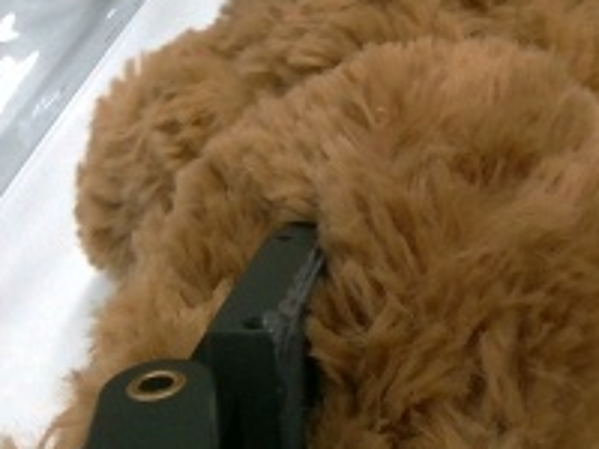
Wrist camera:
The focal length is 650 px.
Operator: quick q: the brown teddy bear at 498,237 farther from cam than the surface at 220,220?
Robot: No.
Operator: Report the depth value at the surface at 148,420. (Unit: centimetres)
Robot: Around 6.6 cm.
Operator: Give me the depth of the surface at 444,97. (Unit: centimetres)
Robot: About 9.9 cm.
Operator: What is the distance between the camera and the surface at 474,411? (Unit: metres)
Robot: It's about 0.075 m away.
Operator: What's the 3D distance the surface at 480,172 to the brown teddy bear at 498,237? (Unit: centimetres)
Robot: I'd say 1.2 cm.
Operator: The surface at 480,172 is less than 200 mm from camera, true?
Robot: Yes.
